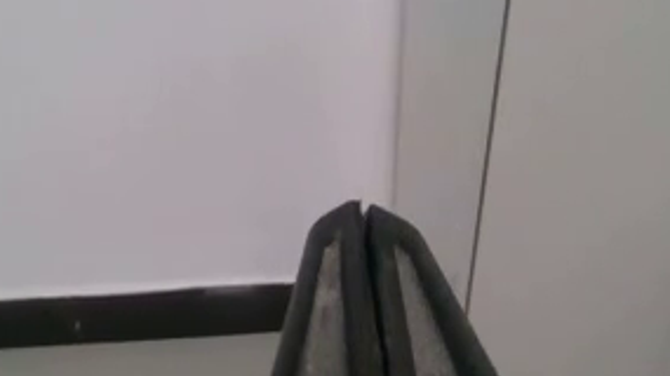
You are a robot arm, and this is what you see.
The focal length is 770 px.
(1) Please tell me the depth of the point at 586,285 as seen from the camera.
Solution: 52cm.
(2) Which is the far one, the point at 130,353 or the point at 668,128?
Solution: The point at 130,353.
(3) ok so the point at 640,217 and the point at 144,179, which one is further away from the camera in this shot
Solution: The point at 144,179.
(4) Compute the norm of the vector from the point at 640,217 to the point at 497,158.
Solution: 11cm.
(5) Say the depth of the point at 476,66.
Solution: 44cm.
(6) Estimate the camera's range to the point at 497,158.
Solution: 45cm.
